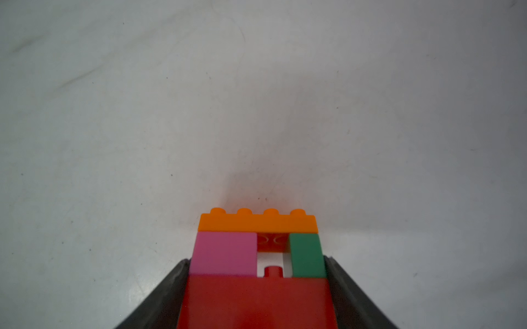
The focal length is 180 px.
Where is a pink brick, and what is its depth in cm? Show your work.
Position in the image: (224, 254)
Edges: (193, 252), (256, 254)
Size in the image = √((256 - 193)² + (254 - 252)²) = 63 px
Physical size ≈ 2.9 cm
Distance = focal length · physical size / size in the image = 180 · 2.9 / 63 = 8.3 cm
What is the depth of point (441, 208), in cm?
12.6
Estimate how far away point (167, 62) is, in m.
0.125
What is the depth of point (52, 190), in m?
0.127
